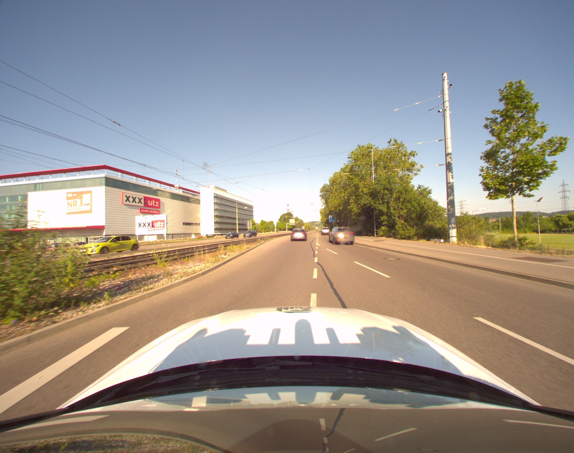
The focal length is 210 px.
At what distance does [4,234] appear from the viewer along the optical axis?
3.17 metres

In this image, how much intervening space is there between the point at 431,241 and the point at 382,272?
12.3 metres

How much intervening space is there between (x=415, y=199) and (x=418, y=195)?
3.16 meters

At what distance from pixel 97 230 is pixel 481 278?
101m

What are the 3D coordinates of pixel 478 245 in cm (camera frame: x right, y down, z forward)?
(1228, 129, 1404)

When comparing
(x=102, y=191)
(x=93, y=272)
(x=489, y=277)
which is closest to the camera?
(x=93, y=272)

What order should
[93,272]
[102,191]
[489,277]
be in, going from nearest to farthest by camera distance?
1. [93,272]
2. [489,277]
3. [102,191]

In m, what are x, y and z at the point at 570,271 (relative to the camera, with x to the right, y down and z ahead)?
(8.01, 1.31, 6.15)

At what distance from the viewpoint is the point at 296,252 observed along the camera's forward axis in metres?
13.2

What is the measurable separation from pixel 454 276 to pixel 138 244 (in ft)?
72.3

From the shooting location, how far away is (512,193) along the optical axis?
37.5 ft

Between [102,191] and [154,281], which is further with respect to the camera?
[102,191]

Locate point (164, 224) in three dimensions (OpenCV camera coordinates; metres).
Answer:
(-27.57, -0.24, 46.82)

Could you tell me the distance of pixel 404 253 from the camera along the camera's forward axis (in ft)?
40.3

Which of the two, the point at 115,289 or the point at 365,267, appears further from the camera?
the point at 365,267

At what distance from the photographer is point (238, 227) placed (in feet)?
243

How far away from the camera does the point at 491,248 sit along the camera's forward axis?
38.4ft

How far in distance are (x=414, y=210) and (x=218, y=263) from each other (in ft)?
79.0

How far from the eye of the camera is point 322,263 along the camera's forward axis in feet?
29.4

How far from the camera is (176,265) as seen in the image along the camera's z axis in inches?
387

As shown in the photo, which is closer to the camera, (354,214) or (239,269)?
(239,269)

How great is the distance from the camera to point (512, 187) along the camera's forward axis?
37.6 ft

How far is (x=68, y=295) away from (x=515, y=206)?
58.6 feet
